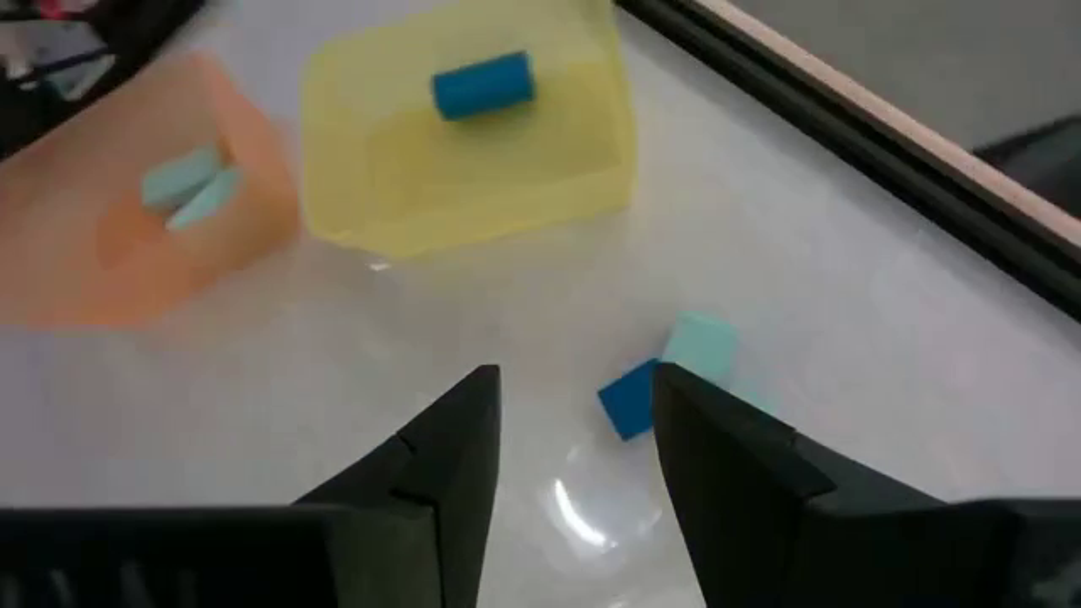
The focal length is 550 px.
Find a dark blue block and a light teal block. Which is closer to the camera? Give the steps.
Dark blue block: at (490, 85), depth ~ 34.2 cm
Light teal block: at (700, 348), depth ~ 27.7 cm
Compare the depths: 27.7 < 34.2
Answer: light teal block
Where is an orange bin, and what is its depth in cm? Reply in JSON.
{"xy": [103, 238], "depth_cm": 41.9}
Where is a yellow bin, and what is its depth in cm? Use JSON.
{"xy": [423, 183], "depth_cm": 37.0}
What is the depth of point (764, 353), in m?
0.30
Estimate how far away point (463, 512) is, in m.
0.07
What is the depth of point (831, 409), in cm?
28.3
